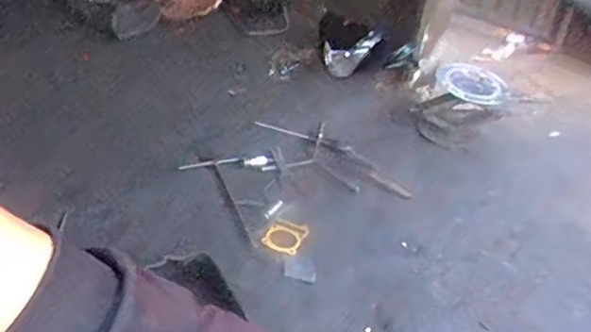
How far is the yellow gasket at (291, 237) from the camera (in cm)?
136.3
